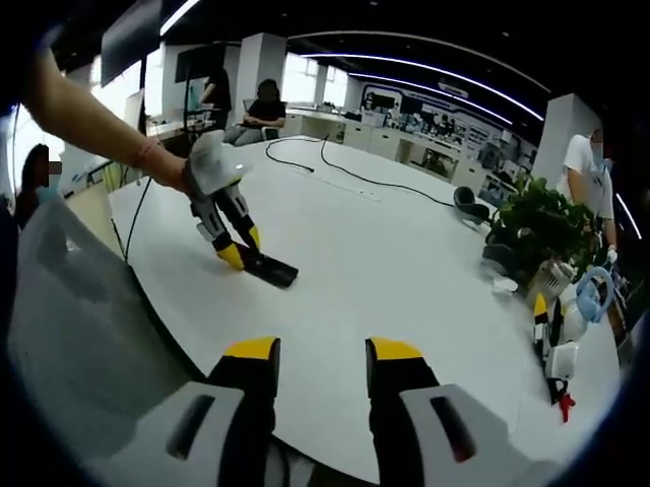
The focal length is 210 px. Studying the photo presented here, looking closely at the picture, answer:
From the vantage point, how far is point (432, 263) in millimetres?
400

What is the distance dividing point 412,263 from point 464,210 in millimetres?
361

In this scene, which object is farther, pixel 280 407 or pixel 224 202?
pixel 224 202

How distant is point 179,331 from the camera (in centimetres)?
21.9

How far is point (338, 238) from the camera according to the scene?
42.3cm

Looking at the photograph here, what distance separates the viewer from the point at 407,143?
274.0cm

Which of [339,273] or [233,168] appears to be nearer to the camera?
[233,168]

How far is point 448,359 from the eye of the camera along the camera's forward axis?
9.17 inches

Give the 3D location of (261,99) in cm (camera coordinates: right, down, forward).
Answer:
(-68.8, -159.9, 193.5)

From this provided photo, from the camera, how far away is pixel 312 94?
203.73 inches

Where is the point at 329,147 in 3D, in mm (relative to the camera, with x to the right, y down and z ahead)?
(35, -505, 1059)

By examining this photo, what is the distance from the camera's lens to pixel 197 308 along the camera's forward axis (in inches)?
9.96

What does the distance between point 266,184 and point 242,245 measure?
0.30m

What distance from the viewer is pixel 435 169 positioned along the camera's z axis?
13.243 feet

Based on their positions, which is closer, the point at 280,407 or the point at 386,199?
the point at 280,407

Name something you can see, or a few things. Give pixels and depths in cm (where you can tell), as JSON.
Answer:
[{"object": "chair", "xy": [71, 315]}, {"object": "table", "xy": [406, 264], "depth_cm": 38.8}]

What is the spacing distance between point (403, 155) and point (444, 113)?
12.411ft

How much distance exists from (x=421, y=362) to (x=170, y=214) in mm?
548
